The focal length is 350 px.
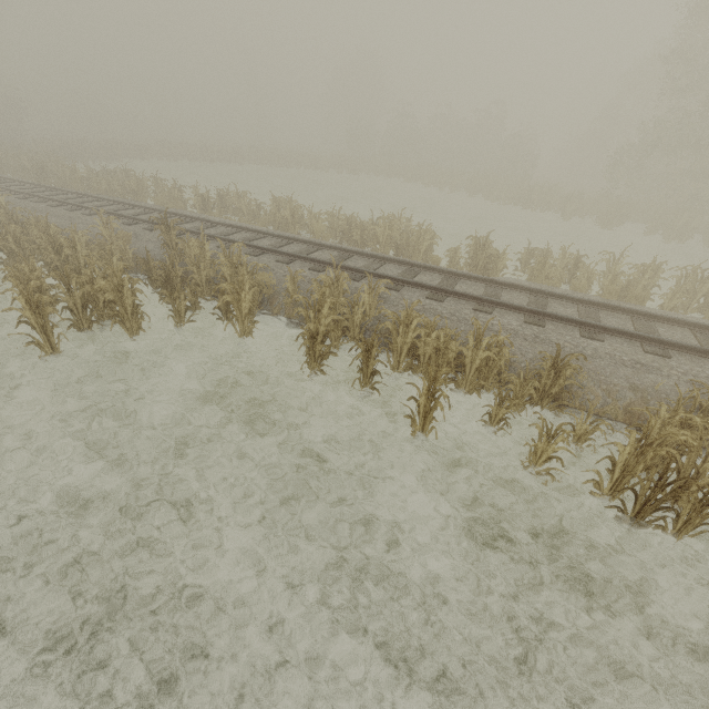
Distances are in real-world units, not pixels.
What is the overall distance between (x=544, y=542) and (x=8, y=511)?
294 inches

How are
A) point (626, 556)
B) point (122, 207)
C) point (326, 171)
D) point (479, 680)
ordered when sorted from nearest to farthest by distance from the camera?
point (479, 680) < point (626, 556) < point (122, 207) < point (326, 171)

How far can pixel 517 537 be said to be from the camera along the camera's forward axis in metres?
5.05

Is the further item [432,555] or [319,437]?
[319,437]

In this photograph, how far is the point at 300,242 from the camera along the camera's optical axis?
500 inches

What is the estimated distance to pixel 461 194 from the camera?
3203 centimetres

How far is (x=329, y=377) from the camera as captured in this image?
8.02m

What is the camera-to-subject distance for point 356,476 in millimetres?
5754

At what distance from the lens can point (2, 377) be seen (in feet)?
23.6

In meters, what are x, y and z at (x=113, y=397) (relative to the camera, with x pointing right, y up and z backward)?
(-4.72, -0.84, -6.95)

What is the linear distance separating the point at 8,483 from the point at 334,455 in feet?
15.8

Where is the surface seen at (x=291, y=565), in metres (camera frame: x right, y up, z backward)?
(-0.80, -2.70, -4.53)

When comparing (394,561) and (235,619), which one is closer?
(235,619)

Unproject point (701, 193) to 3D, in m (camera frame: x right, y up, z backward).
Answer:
(19.88, 9.23, -20.30)

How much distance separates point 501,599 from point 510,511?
1.35 meters

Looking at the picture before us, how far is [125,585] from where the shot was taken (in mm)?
4211

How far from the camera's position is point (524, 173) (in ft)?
110

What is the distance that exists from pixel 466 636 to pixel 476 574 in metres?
0.74

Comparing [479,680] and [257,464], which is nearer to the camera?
[479,680]

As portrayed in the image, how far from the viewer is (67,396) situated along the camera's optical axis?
688cm

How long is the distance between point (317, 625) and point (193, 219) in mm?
14932

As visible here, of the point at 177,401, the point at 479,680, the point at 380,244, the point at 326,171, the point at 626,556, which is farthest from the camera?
the point at 326,171
